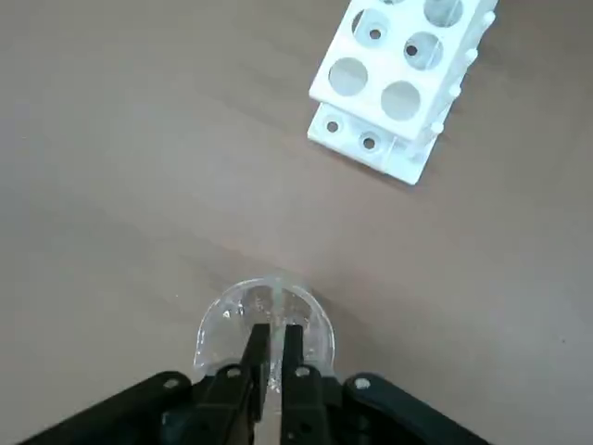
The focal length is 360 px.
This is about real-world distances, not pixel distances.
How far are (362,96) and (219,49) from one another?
16.3cm

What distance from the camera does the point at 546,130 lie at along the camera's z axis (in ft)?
1.00

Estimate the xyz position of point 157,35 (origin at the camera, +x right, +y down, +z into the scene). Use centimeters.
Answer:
(-12.1, -16.6, 30.8)

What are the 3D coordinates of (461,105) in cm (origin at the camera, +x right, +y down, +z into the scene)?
(14.0, -10.5, 30.5)

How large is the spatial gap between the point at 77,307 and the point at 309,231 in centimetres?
20.5

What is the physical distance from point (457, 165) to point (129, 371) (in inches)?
12.82

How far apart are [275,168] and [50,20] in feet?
0.77

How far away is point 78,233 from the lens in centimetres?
30.2

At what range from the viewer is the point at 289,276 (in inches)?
11.84

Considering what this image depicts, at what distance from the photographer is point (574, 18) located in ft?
1.01

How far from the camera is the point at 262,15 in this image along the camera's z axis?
1.011ft

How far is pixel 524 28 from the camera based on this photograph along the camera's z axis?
1.010ft

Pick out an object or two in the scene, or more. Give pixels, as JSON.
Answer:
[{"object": "wider clear glass vessel", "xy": [228, 326]}, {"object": "thin glass rod", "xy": [277, 306]}]

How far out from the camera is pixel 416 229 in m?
0.30

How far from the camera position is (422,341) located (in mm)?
299
